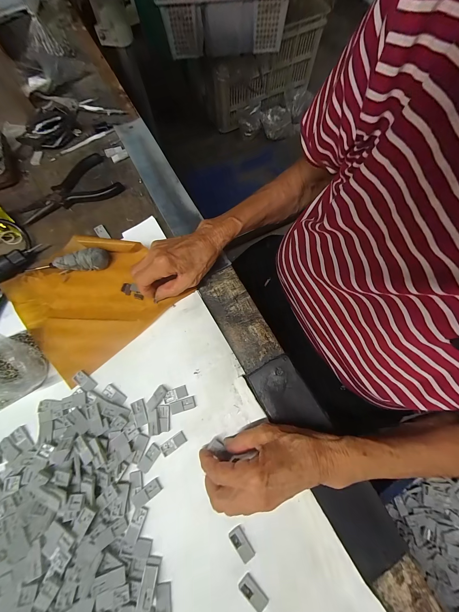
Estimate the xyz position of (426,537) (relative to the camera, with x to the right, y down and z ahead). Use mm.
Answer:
(297, 349, 349)

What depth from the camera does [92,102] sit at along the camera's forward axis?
0.452 m

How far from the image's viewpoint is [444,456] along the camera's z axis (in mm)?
216

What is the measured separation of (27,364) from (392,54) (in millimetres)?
433

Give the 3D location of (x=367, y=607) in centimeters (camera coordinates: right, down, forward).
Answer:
(12.9, 28.2, 21.6)

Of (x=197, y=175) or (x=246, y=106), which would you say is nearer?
(x=197, y=175)

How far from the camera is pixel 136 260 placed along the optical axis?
33.3cm

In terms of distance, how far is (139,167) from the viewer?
37.8 centimetres

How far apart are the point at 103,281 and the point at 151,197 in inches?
6.03

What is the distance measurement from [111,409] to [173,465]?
0.095 meters

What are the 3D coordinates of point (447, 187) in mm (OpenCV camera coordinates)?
(134, -73, 142)

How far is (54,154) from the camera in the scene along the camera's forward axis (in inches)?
16.21

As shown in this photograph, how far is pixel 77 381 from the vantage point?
0.282m

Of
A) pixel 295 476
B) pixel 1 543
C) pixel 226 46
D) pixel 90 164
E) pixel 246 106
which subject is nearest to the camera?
pixel 295 476

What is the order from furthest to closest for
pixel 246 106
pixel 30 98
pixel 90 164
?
pixel 246 106 → pixel 30 98 → pixel 90 164

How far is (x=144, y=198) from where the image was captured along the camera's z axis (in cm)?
37.6

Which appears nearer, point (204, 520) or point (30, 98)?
point (204, 520)

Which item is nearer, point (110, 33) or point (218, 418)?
point (218, 418)

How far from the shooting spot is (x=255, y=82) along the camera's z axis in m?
1.178

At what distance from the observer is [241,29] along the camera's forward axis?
0.916 meters

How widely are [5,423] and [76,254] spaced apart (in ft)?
0.718

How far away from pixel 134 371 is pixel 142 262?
5.33 inches

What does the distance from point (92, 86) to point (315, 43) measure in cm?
134.7
